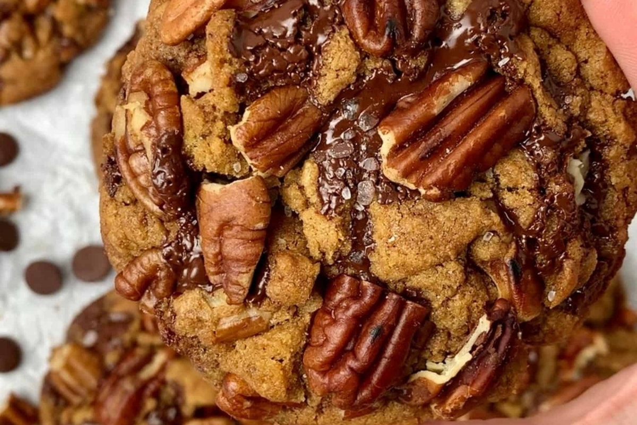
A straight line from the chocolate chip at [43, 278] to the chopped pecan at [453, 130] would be 12 cm long.
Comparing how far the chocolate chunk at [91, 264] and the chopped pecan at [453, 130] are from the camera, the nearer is the chopped pecan.
